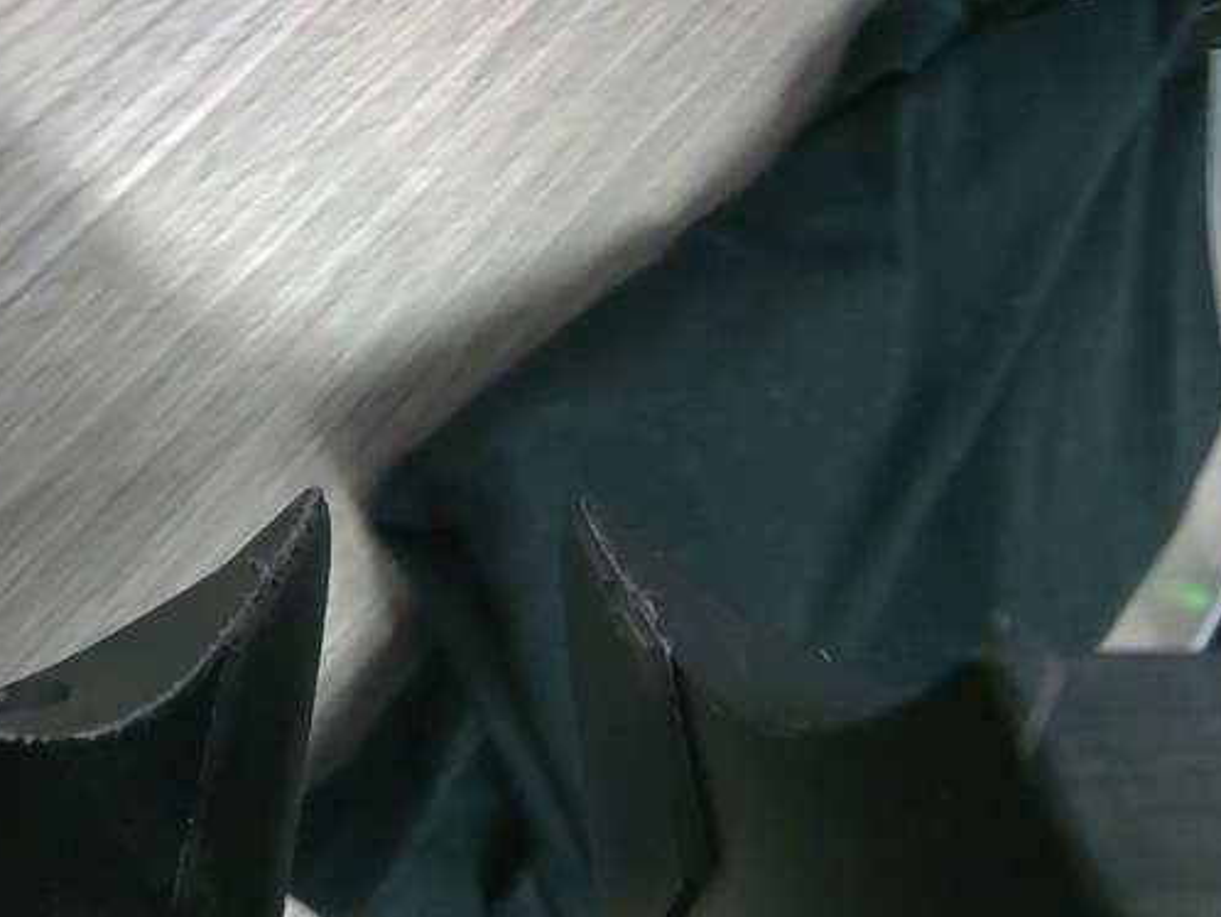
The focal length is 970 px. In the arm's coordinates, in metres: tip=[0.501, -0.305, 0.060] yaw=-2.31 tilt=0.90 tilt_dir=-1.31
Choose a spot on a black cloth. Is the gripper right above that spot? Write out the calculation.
Black cloth: at (903, 405)
Going straight down, the gripper lands at: (340, 463)
Offset right in the image ≈ 0.137 m
Offset up in the image ≈ 0.000 m
Image right, in the arm's axes = (cos(yaw), sin(yaw)) = (cos(-2.31), sin(-2.31)) = (-0.674, -0.739)
Image up, in the arm's axes = (-sin(yaw), cos(yaw)) = (0.739, -0.674)
Move = offset right × image right + offset up × image up = 0.137 × (-0.674, -0.739) + 0.000 × (0.739, -0.674) = (-0.092, -0.101) m
Goal = tip + move = (0.501, -0.305) + (-0.092, -0.101) = (0.409, -0.406) m
Length of the move = √((-0.092)² + (-0.101)²) = 0.137 m
Lined up (within 0.02 m)? 0.137 ≥ 0.02, so no
